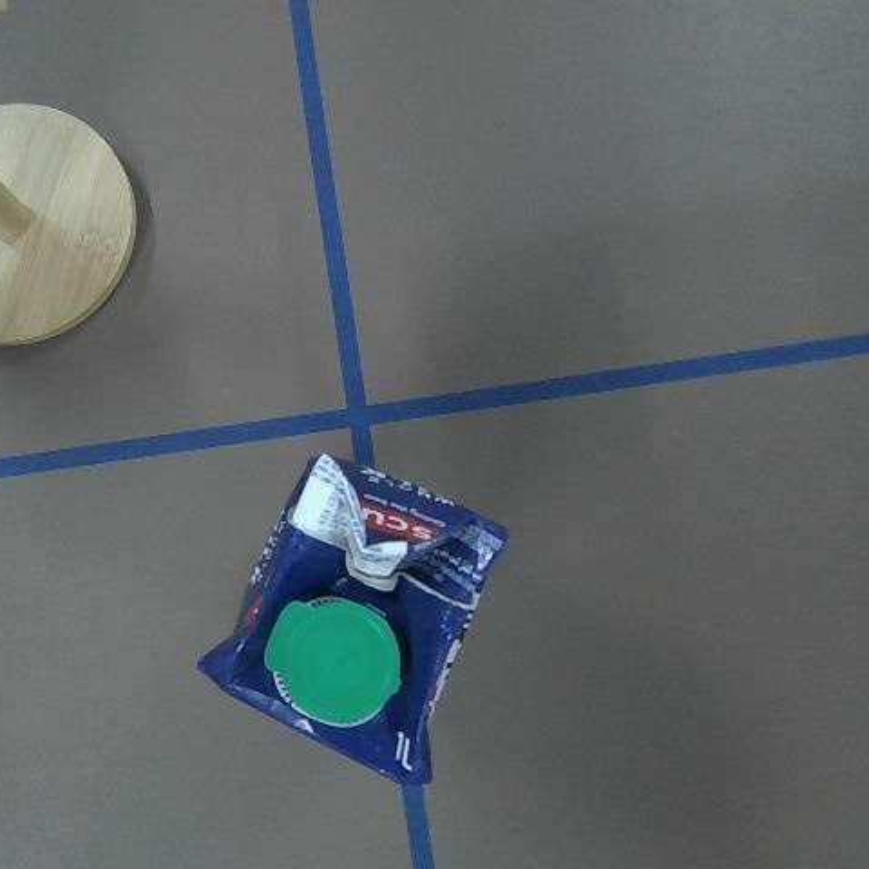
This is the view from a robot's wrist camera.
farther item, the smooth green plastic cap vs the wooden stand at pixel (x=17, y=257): wooden stand
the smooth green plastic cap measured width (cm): 3.5
